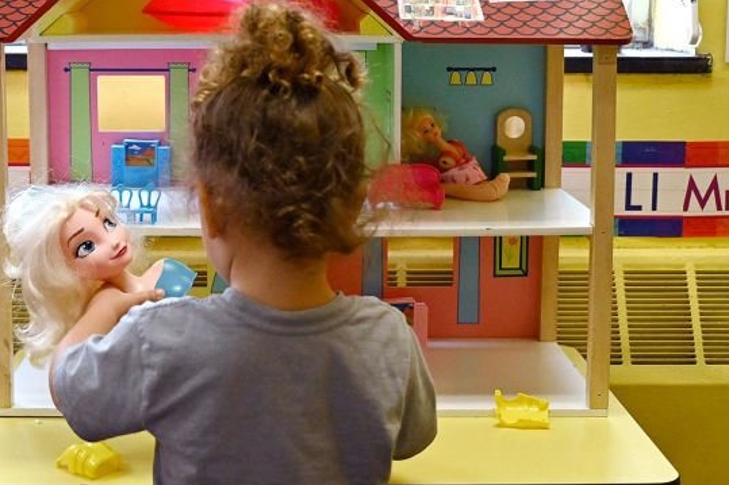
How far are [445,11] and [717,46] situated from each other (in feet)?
2.52

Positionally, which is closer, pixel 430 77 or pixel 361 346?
pixel 361 346

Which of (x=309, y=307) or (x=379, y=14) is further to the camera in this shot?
(x=379, y=14)

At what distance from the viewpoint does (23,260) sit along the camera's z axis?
2.02 metres

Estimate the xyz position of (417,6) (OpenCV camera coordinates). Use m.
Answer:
(0.08, -0.37, 2.17)

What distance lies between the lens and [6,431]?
2044 mm

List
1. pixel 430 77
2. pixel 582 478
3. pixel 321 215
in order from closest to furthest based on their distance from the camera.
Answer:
pixel 321 215
pixel 582 478
pixel 430 77

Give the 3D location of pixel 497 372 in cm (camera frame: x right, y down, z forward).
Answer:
(22, 21, 236)

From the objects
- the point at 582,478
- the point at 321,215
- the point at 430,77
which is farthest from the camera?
the point at 430,77

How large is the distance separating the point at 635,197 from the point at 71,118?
1109mm

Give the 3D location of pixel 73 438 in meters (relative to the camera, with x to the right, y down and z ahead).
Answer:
(-0.42, 0.28, 2.02)

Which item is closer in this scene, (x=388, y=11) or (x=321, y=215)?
(x=321, y=215)

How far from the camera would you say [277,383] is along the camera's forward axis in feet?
4.61

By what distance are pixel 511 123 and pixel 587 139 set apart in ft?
0.96

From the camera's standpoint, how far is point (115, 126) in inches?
90.7

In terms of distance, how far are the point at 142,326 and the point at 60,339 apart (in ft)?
2.04

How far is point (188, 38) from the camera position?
211 centimetres

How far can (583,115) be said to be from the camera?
2682mm

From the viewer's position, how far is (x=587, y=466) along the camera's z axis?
1.95 meters

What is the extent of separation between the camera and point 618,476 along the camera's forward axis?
1.91m

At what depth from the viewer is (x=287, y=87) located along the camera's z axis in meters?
1.39

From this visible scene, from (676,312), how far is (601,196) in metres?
0.63

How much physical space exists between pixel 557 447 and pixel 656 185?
868mm
